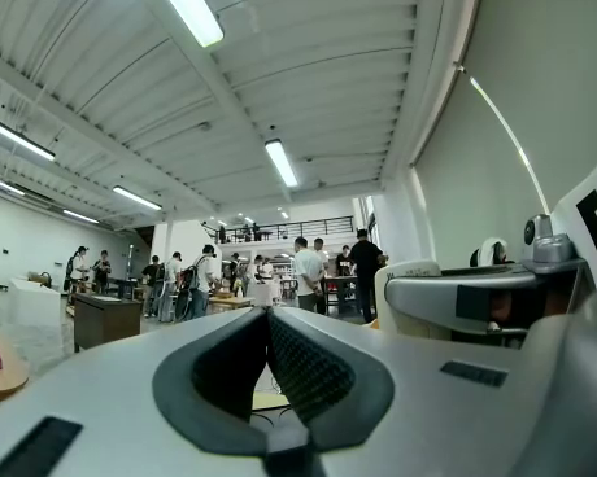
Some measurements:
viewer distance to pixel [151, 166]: 2.77 m
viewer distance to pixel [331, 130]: 2.65 m
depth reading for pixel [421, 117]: 2.12 m
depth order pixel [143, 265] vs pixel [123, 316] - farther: pixel [143, 265]
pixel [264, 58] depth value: 1.47 m
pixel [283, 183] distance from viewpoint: 3.70 m
